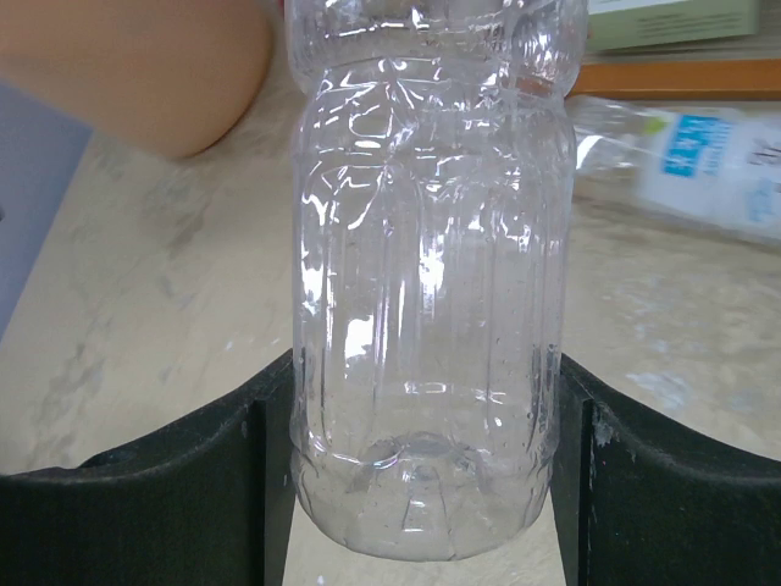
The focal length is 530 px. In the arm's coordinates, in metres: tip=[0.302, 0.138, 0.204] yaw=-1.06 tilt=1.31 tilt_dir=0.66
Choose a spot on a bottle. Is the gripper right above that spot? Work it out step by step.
Bottle: at (427, 281)
Spot straight below the gripper: (424, 356)
Offset right in the picture ≈ 0.023 m
Offset up in the picture ≈ 0.003 m
Picture right, in the arm's axes = (cos(yaw), sin(yaw)) = (cos(-1.06), sin(-1.06)) = (0.489, -0.872)
Picture up, in the arm's axes = (-sin(yaw), cos(yaw)) = (0.872, 0.489)
Move = offset right × picture right + offset up × picture up = 0.023 × (0.489, -0.872) + 0.003 × (0.872, 0.489) = (0.014, -0.019) m
New position = tip + move = (0.302, 0.138) + (0.014, -0.019) = (0.316, 0.119) m
Length of the move = √(0.014² + (-0.019)²) = 0.024 m
Lined up (within 0.02 m)? 0.024 ≥ 0.02, so no
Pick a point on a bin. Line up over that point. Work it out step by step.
Bin: at (110, 61)
Spot straight below the gripper: (424, 356)
Offset right in the picture ≈ -0.325 m
Offset up in the picture ≈ 0.309 m
Picture right, in the arm's axes = (cos(yaw), sin(yaw)) = (cos(-1.06), sin(-1.06)) = (0.489, -0.872)
Picture up, in the arm's axes = (-sin(yaw), cos(yaw)) = (0.872, 0.489)
Move = offset right × picture right + offset up × picture up = -0.325 × (0.489, -0.872) + 0.309 × (0.872, 0.489) = (0.111, 0.435) m
New position = tip + move = (0.302, 0.138) + (0.111, 0.435) = (0.413, 0.573) m
Length of the move = √(0.111² + 0.435²) = 0.449 m
Already lined up (within 0.02 m)? 0.449 ≥ 0.02, so no
